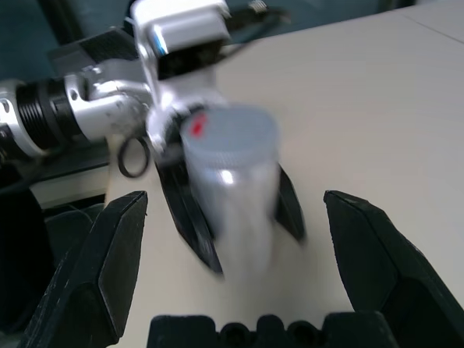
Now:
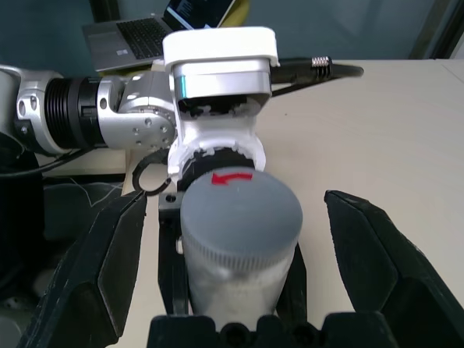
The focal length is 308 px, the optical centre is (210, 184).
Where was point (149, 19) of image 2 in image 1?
[110, 32]
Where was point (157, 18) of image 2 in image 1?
[117, 29]
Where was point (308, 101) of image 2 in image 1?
[276, 75]
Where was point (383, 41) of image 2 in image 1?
[343, 8]
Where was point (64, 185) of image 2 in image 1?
[64, 213]
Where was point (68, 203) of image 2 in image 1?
[71, 230]
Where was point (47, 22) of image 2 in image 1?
[14, 58]
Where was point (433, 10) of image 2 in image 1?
out of view
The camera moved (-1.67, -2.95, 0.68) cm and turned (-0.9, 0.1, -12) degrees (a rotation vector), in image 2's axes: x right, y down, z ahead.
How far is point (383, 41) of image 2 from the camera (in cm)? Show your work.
Match in image 1: (343, 8)
Lens distortion: small
Without the rotation = (343, 8) rotated by (0.9, -0.1, 12) degrees = (378, 34)
Disparity in y = 34 - 41 = -7 px, too small to triangulate
Estimated depth ≈ 108.3 cm
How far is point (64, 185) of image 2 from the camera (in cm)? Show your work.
Match in image 1: (64, 213)
Lens distortion: small
Without the rotation = (64, 213) rotated by (0.9, -0.1, 12) degrees = (61, 177)
Disparity in y = 177 - 185 = -8 px, too small to triangulate
Estimated depth ≈ 124.8 cm
